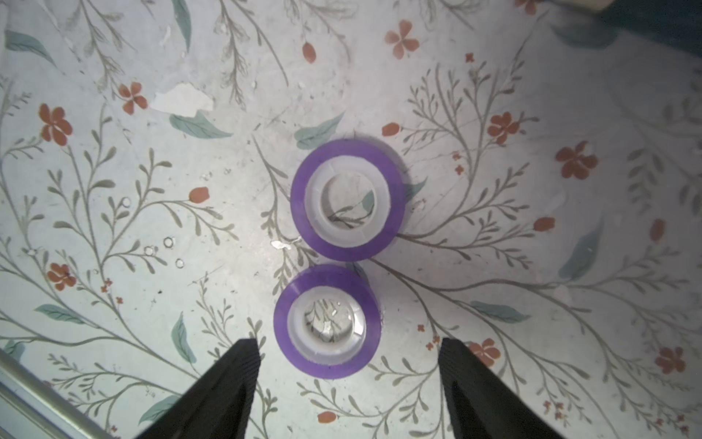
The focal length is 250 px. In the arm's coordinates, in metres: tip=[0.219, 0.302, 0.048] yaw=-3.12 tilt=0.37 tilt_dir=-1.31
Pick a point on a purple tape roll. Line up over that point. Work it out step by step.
Purple tape roll: at (325, 275)
Going straight down, the gripper lands at: (354, 314)
Offset right in the image ~ -0.015 m
Offset up in the image ~ 0.018 m
Image right, in the arm's axes = (cos(yaw), sin(yaw)) = (cos(-3.12), sin(-3.12)) = (-1.000, -0.022)
Image up, in the arm's axes = (-sin(yaw), cos(yaw)) = (0.022, -1.000)
Move = offset right * image right + offset up * image up = -0.015 * (-1.000, -0.022) + 0.018 * (0.022, -1.000) = (0.015, -0.018) m
Target = tip + move = (0.219, 0.302) + (0.015, -0.018) = (0.234, 0.284) m
Length of the move = sqrt(0.015**2 + (-0.018)**2) = 0.023 m
Lined up to begin with (within 0.02 m)? 0.023 >= 0.02, so no
